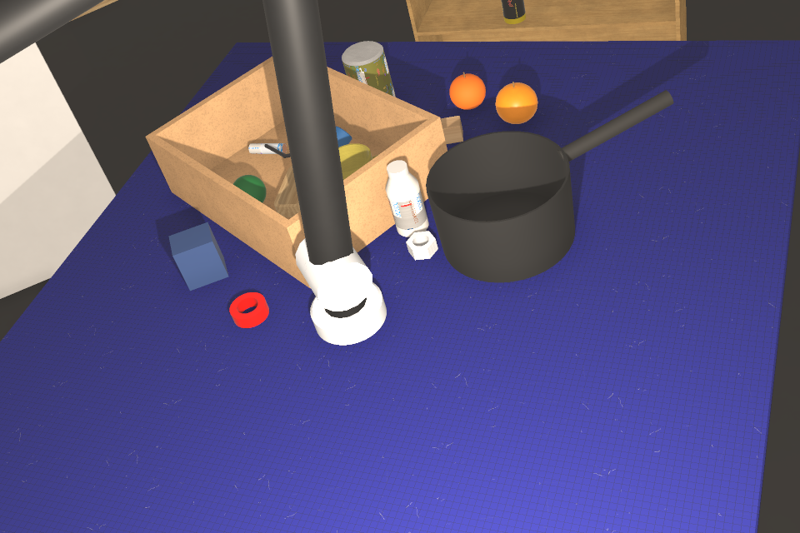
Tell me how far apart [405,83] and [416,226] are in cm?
42.5

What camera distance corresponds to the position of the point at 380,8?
3688 millimetres

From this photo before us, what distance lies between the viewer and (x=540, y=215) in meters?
1.308

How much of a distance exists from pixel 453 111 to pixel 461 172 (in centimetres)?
27.3

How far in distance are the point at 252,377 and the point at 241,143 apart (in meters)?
0.552

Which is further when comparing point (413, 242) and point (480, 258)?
point (413, 242)

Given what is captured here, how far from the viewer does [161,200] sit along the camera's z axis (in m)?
1.700

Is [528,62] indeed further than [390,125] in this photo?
Yes

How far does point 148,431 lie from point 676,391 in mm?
682

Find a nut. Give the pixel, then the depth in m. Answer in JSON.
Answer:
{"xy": [418, 247], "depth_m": 1.438}

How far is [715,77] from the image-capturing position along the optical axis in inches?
63.71

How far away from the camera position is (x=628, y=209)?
1432mm

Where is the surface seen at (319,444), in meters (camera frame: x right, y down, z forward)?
(-0.101, 0.223, 1.241)

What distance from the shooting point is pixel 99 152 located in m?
3.373

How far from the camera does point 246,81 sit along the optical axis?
170.4 centimetres

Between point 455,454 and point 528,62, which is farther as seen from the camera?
point 528,62

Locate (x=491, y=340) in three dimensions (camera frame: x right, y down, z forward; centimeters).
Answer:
(12.0, 9.7, 130.6)

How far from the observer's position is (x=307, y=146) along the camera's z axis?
116.6 centimetres
